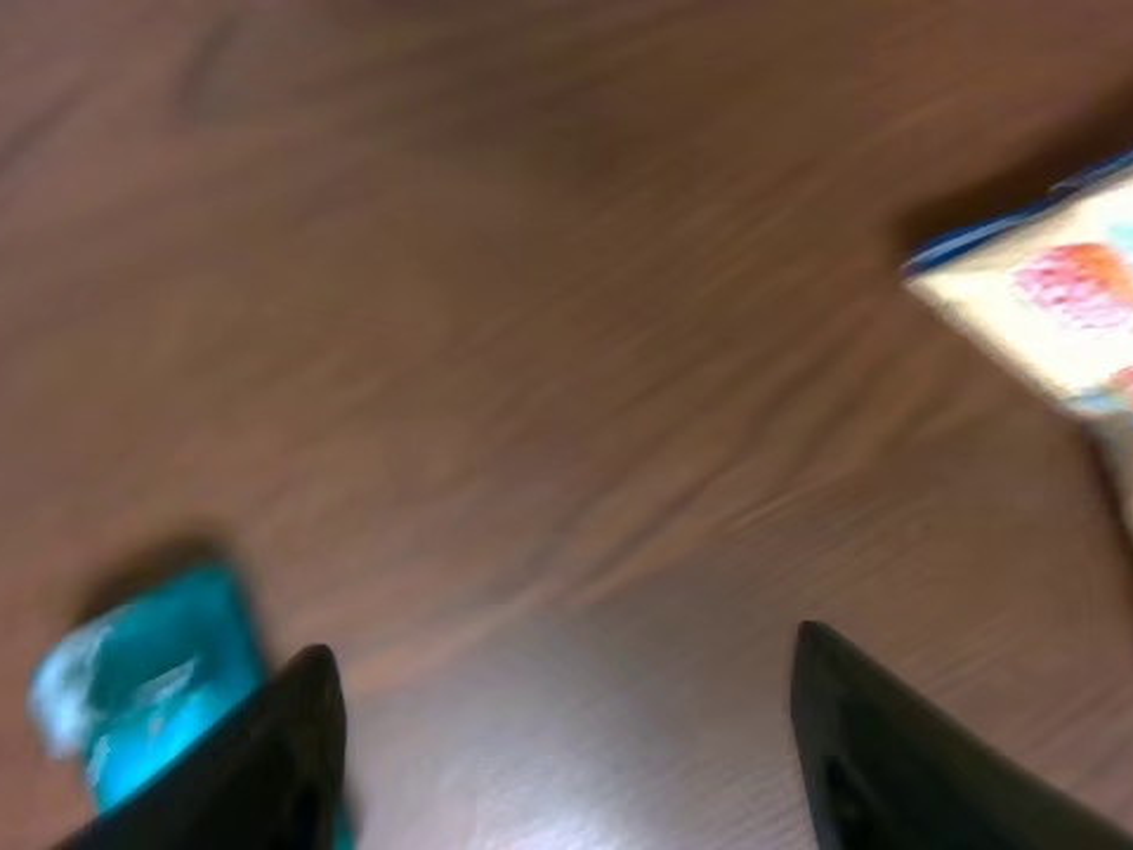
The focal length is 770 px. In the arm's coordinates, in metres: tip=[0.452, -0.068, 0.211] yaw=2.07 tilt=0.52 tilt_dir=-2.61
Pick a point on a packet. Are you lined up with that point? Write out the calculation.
Packet: pixel (1127, 291)
Where the gripper would land: (557, 558)
Offset right in the image ≈ 0.217 m
Offset up in the image ≈ 0.103 m
Image right, in the arm's axes = (cos(yaw), sin(yaw)) = (cos(2.07), sin(2.07)) = (-0.479, 0.878)
Image up, in the arm's axes = (-sin(yaw), cos(yaw)) = (-0.878, -0.479)
Move = offset right · image right + offset up · image up = 0.217 · (-0.479, 0.878) + 0.103 · (-0.878, -0.479) = (-0.194, 0.141) m
Target = tip + move = (0.452, -0.068) + (-0.194, 0.141) = (0.258, 0.073) m
Length of the move = √((-0.194)² + 0.141²) = 0.240 m
Lined up (within 0.02 m)? 0.240 ≥ 0.02, so no
